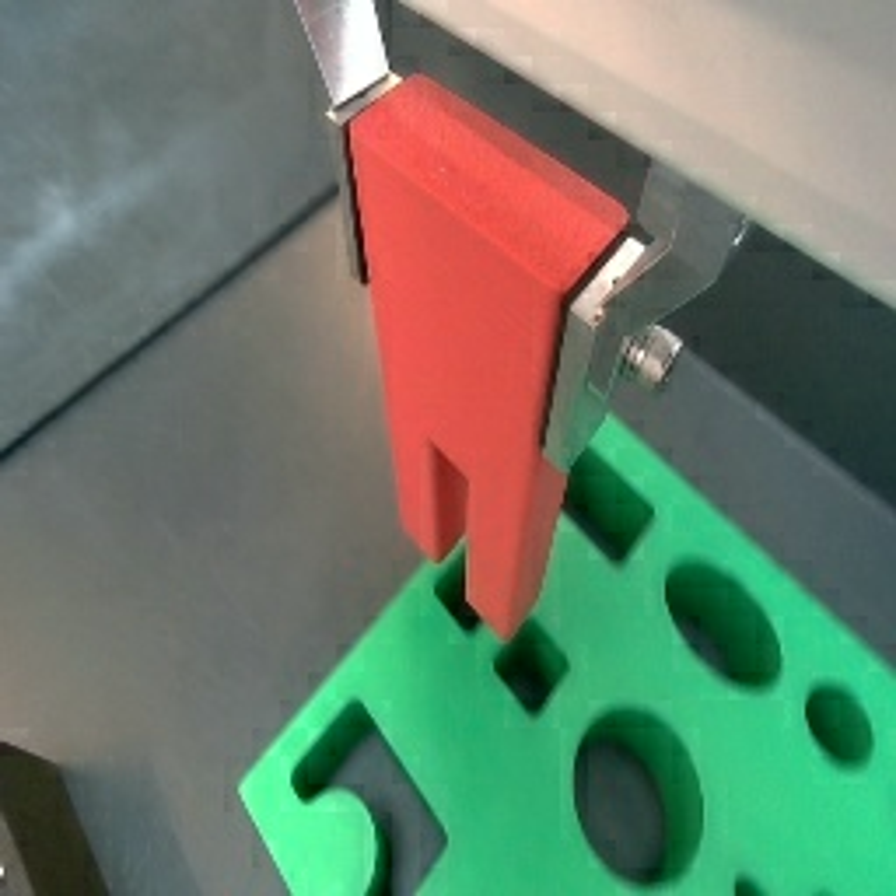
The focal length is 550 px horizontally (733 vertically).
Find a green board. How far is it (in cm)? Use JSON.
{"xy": [764, 729], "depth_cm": 22.8}
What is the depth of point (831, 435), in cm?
33.0
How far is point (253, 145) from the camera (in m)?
0.437
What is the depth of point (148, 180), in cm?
40.4
